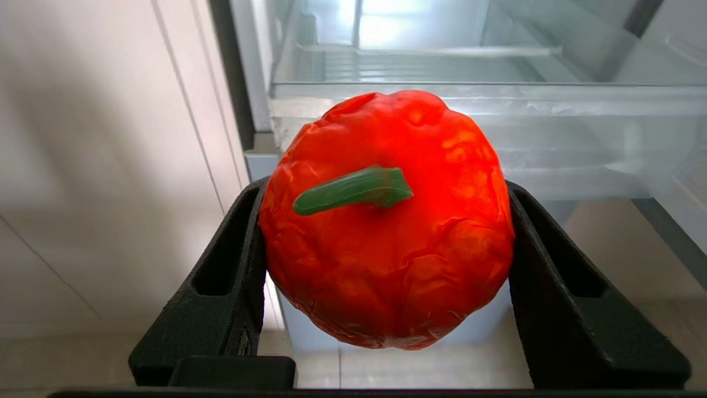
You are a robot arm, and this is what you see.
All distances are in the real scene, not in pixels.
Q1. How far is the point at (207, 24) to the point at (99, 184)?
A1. roughly 40.5 centimeters

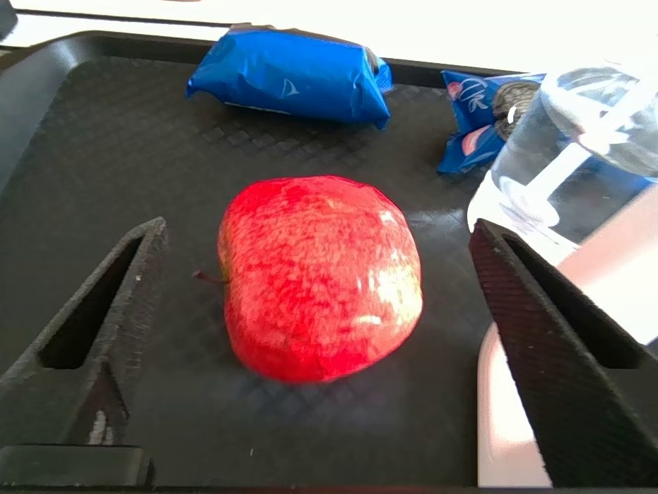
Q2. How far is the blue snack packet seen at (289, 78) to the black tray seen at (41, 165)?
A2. roughly 15.8 centimeters

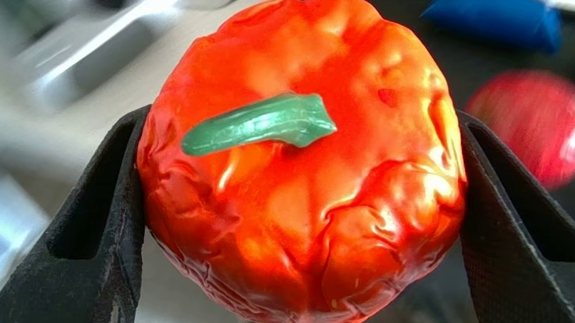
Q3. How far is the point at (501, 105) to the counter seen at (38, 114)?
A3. roughly 37.3 centimeters

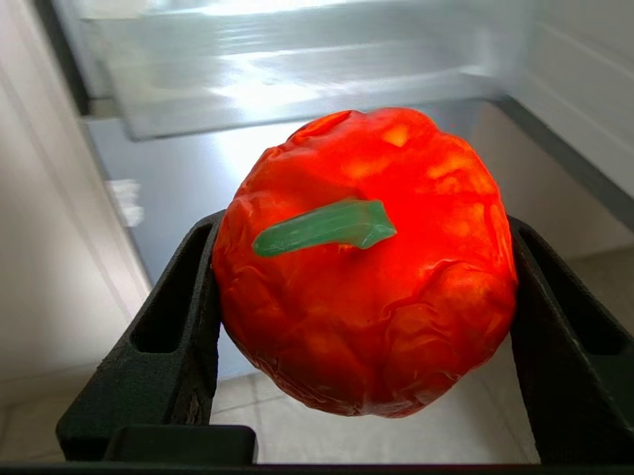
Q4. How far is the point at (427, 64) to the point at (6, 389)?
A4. roughly 119.9 centimeters

